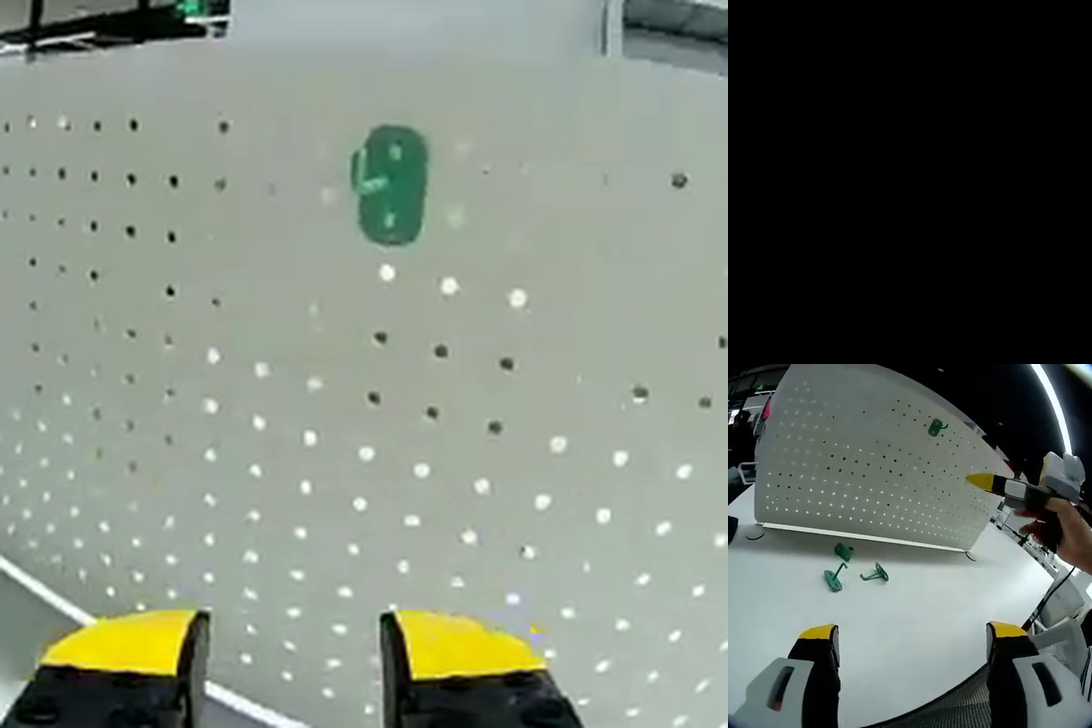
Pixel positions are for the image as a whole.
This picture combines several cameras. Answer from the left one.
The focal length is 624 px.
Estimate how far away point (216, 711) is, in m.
0.330
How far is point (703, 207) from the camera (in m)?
0.173
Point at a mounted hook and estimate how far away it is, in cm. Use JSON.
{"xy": [390, 184], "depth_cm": 22.6}
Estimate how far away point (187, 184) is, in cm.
27.1
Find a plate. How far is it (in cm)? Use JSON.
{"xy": [632, 481], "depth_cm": 20.3}
